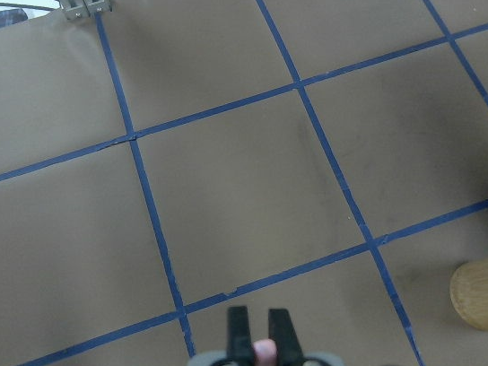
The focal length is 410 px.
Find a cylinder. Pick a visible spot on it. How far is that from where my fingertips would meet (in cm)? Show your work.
Where the fingertips would meet: pixel (258, 337), depth ≈ 16.0 cm
Cylinder: pixel (481, 284), depth ≈ 45.5 cm
Forward = object depth − fingertip depth = 45.5 − 16.0 = 29.5 cm
Right of the fingertips ≈ 26.5 cm
Down from the fingertips ≈ 5.4 cm
Straight-line distance = √(forward² + right² + down²) = √(29.5² + 26.5² + 5.4²) = 40.0 cm
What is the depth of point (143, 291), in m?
0.501
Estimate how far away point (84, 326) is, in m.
0.489
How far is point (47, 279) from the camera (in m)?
0.507
